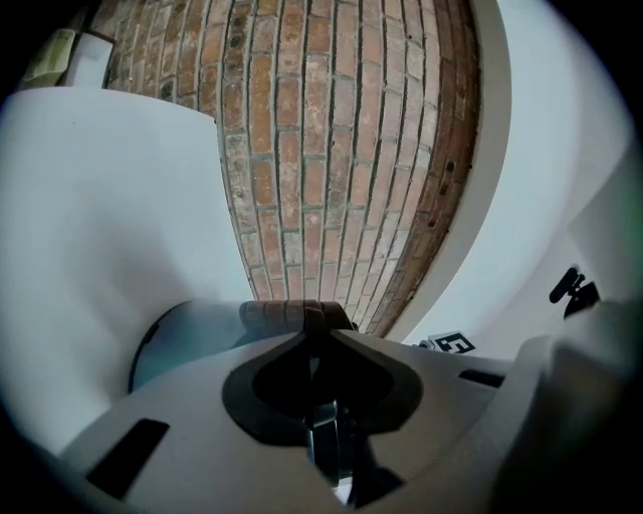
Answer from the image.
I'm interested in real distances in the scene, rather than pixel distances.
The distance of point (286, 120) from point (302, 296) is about 0.530 m.
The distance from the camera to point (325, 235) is 0.419 m.
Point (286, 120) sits 0.251 m from the camera.
